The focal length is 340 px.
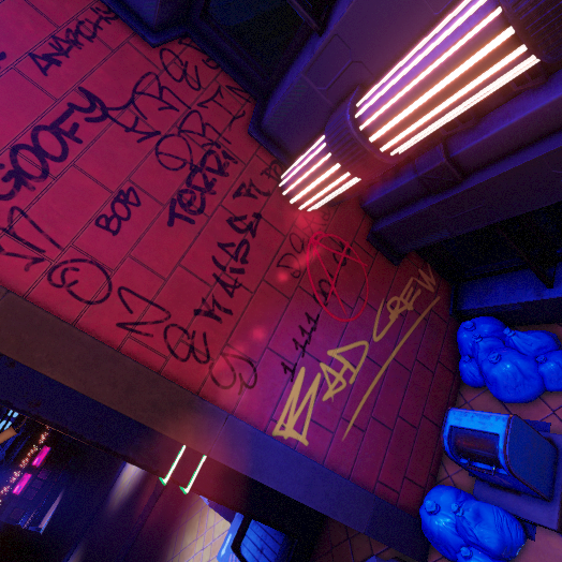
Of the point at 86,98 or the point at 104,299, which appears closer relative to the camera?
the point at 104,299

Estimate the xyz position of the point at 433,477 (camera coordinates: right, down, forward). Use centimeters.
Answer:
(245, 317, 540)

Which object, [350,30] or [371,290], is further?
[371,290]

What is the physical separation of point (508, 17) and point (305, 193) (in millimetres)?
2695

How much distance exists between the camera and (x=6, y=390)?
15.2ft

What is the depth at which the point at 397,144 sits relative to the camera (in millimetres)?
3688

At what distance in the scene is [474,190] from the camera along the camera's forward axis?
14.1 feet

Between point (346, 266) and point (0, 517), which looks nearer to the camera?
point (346, 266)

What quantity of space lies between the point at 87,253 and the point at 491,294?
20.2ft

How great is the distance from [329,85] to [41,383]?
18.2 feet

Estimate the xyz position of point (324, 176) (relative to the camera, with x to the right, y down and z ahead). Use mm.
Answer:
(537, -1293, 4388)

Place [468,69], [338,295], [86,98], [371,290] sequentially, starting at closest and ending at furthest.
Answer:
[468,69] < [86,98] < [338,295] < [371,290]

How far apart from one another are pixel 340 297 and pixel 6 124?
4438mm

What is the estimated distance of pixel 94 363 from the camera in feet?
10.8

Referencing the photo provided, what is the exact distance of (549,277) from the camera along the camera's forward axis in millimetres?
5247

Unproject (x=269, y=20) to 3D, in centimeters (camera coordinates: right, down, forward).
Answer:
(-15, -323, 448)

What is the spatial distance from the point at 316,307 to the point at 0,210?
12.4ft

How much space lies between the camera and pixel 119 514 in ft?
52.4

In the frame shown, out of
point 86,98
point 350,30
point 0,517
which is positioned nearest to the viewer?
point 350,30

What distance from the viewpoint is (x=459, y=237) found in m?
5.94

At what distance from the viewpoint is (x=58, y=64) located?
389cm

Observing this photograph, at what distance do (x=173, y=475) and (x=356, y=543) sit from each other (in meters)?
3.41

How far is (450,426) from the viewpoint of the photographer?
455 centimetres
